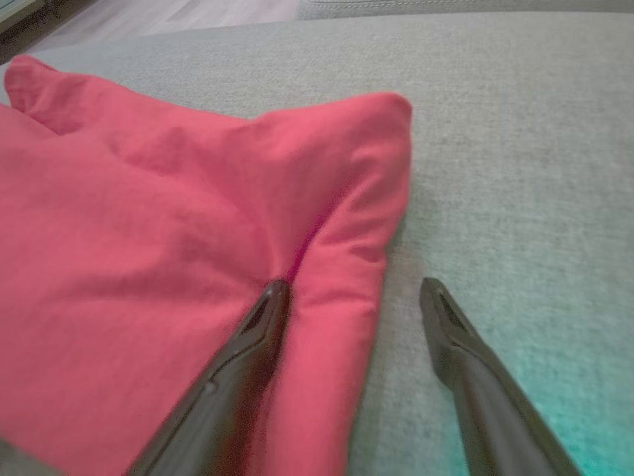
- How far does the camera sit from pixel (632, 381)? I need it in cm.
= 6.8
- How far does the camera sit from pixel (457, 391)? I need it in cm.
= 7.0
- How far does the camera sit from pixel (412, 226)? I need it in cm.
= 10.9
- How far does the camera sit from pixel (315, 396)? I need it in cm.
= 7.5
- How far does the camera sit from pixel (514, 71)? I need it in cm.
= 15.2
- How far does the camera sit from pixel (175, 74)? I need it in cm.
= 23.3
